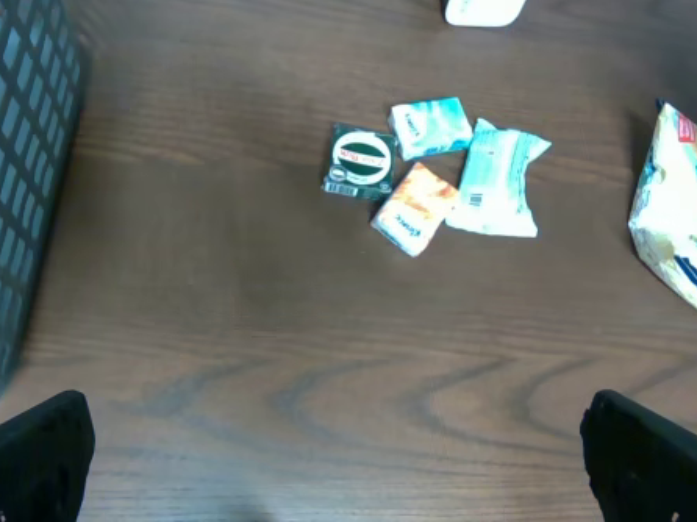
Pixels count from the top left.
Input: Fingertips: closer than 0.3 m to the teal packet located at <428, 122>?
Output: No.
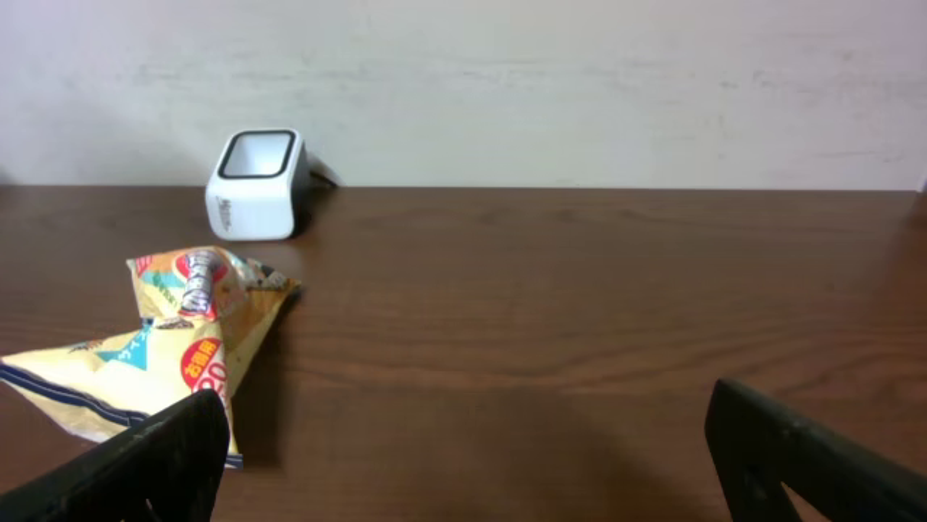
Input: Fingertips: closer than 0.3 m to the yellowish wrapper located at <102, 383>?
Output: Yes.
